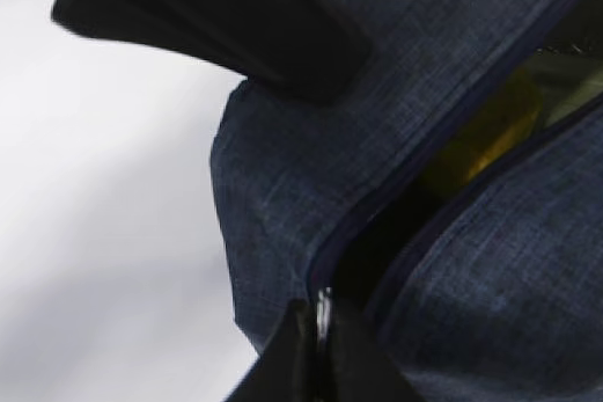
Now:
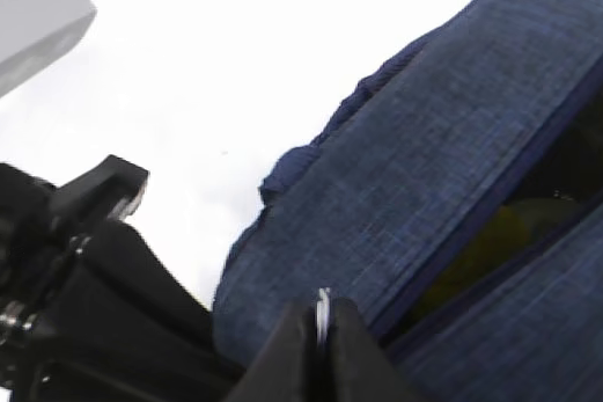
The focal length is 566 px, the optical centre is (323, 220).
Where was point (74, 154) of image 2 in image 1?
[10, 5]
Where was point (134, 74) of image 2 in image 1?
out of view
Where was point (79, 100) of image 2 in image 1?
out of view
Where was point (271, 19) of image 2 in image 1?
out of view
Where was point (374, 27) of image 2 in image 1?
out of view
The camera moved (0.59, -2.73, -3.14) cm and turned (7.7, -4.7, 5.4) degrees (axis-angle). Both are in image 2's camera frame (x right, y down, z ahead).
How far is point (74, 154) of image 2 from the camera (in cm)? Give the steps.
Same point in image 1: (10, 5)
Lens distortion: small
With the camera's turn undone = (10, 5) rotated by (-7.7, 4.7, -5.4) degrees = (64, 121)
Parallax in y = 121 − 154 = -33 px
Pixels from centre = 121 − 220 = -99 px
Depth = (focal length × move down − pixels from centre × move ahead) ÷ parallax = (566 × (-2.73) − (-99) × (-3.14)) ÷ (-33) = (-1545.18 − 310.86) ÷ (-33) = -1856.04 ÷ (-33) = 56.2 cm
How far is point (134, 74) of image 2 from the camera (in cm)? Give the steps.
Same point in image 1: out of view, so can't triangulate
Depth ≈ 63.4 cm
